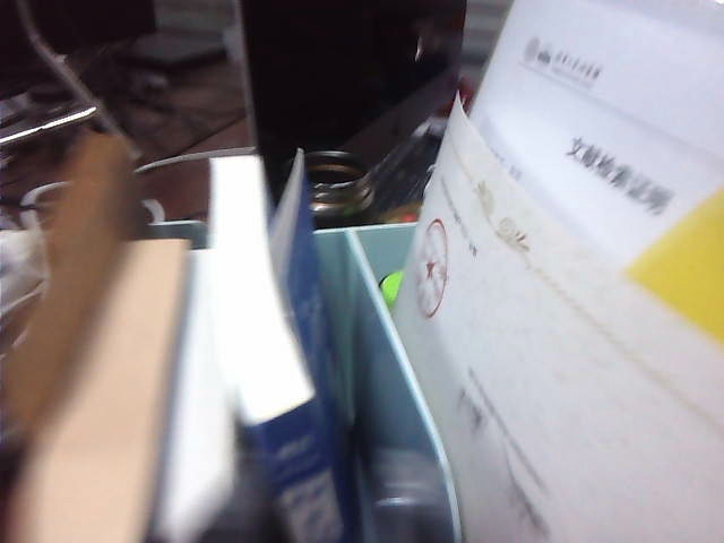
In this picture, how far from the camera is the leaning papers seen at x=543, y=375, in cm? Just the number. 14.9
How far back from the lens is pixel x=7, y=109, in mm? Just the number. 870
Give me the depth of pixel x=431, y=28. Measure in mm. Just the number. 730
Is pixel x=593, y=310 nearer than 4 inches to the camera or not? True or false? false
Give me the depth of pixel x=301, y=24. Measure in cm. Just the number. 43.4
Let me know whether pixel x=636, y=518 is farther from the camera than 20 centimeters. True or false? false
